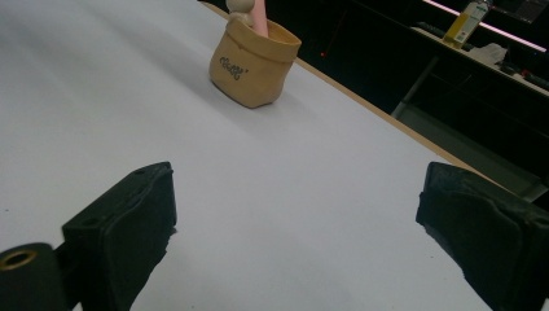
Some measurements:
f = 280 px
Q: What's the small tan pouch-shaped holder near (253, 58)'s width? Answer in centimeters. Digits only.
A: 7.7
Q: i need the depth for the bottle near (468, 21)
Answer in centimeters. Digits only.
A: 107.6
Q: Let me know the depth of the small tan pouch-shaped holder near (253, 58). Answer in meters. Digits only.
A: 0.273
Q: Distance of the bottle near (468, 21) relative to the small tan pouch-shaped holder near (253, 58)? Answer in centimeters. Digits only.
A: 118.9
